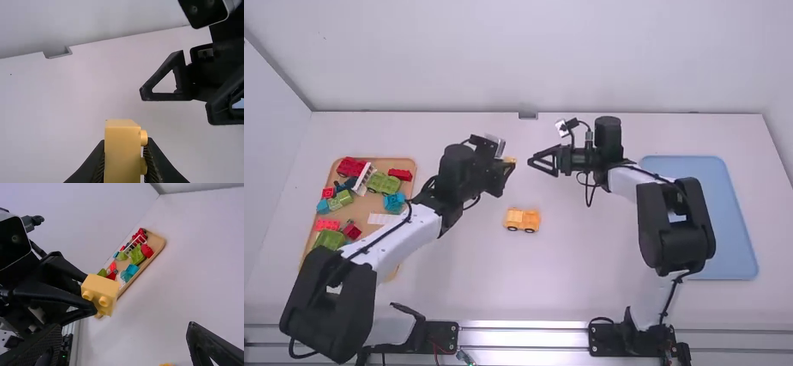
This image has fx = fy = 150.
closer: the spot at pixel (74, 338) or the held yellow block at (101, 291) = the held yellow block at (101, 291)
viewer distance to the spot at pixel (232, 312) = 22.5 centimeters
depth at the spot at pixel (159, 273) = 41.9 centimeters
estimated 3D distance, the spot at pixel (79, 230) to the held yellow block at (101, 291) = 70.6 centimeters
